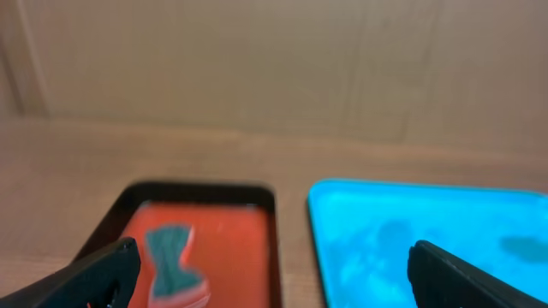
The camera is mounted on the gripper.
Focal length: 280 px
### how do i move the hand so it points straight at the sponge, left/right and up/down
8.1 centimeters left, 13.7 centimeters down

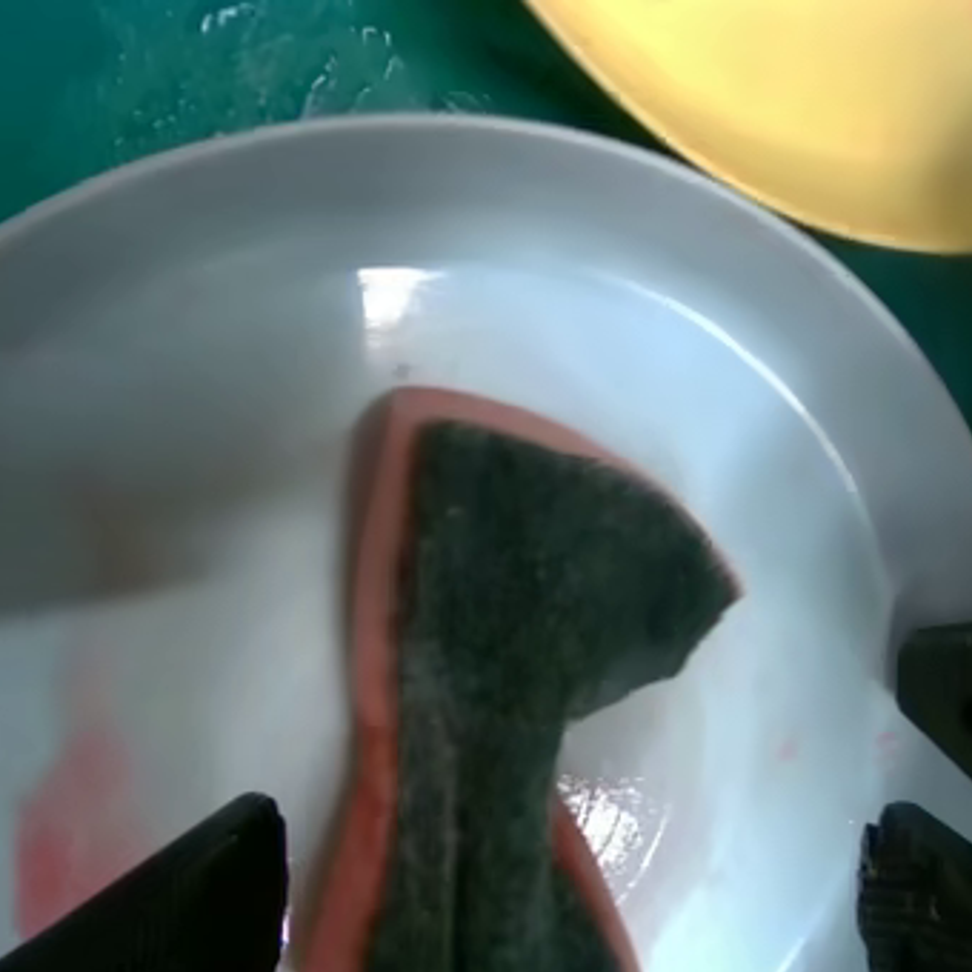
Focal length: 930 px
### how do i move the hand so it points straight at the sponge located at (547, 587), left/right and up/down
0.3 centimeters left, 1.6 centimeters up

